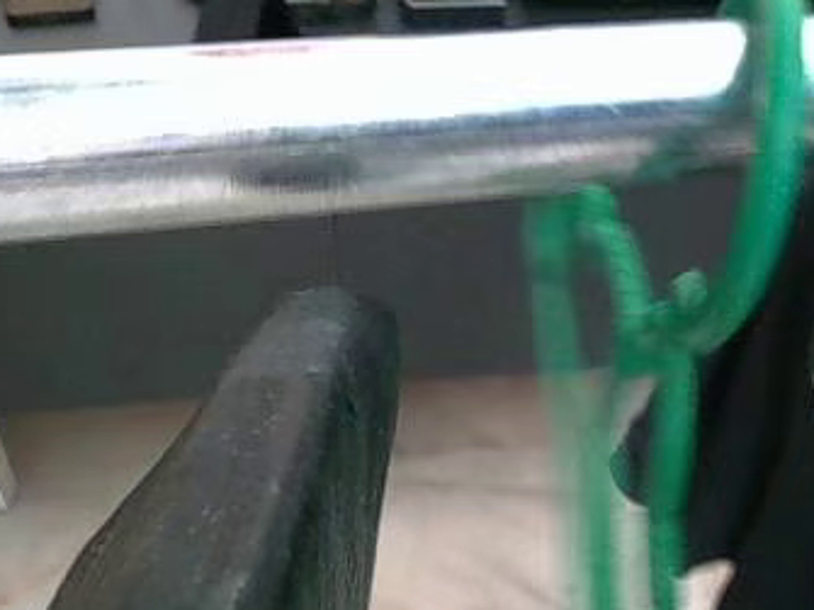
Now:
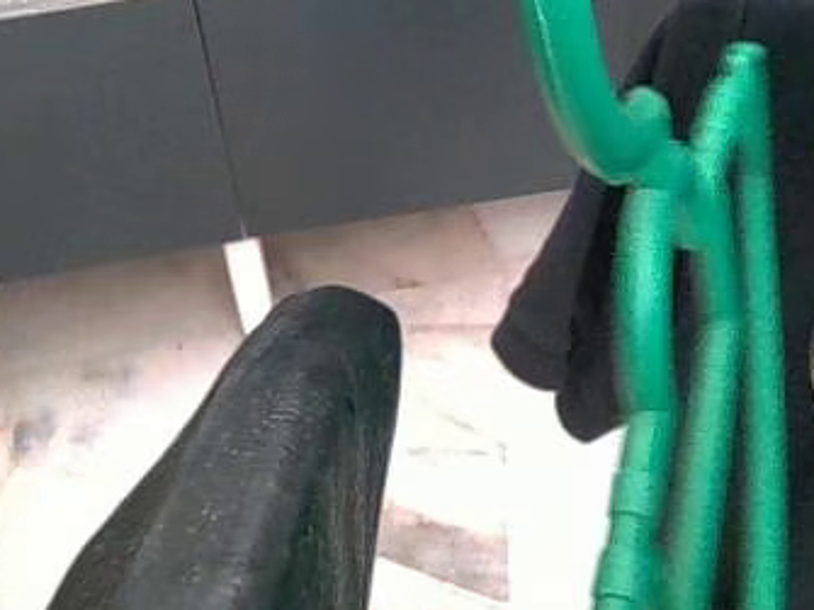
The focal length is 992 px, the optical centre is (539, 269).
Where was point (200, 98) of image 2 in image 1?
[323, 249]
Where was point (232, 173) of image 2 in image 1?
hidden
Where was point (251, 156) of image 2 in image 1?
hidden
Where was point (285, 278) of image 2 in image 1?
hidden
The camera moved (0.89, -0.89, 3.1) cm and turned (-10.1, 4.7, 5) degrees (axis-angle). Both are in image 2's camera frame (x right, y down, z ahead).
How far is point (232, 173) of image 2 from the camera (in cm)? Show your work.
Same point in image 1: hidden, so can't triangulate
Depth by eye ≈ 86.7 cm
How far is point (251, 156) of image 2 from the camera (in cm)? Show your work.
Same point in image 1: hidden, so can't triangulate
Depth by eye ≈ 86.0 cm
